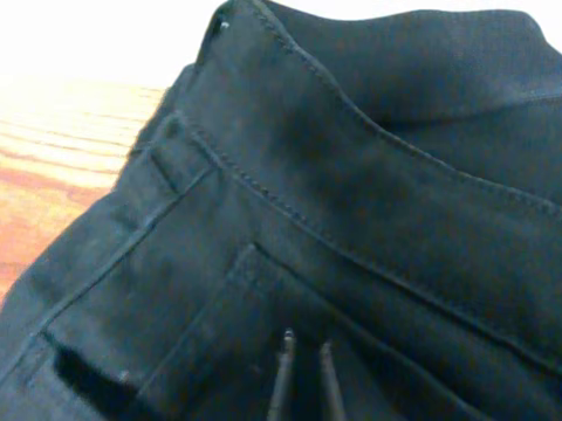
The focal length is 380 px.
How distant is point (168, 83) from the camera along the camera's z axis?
0.798 feet

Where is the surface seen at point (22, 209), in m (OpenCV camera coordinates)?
(-0.141, 0.000, 0.214)

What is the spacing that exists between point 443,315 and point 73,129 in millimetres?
230

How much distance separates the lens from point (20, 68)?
0.275m

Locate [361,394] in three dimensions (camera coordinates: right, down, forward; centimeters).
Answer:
(1.3, 3.1, 6.2)

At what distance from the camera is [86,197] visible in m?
0.211

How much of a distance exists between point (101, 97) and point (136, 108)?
0.096 ft

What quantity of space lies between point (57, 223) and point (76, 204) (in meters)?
0.014

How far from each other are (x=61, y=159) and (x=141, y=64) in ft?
0.258

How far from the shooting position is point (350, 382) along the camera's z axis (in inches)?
2.64

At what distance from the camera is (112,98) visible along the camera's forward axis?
0.805 feet

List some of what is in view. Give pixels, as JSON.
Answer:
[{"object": "black soft fabric garment", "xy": [392, 211]}]

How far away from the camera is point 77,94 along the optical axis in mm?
253

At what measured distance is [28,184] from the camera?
223 millimetres

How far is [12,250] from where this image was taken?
20.2cm
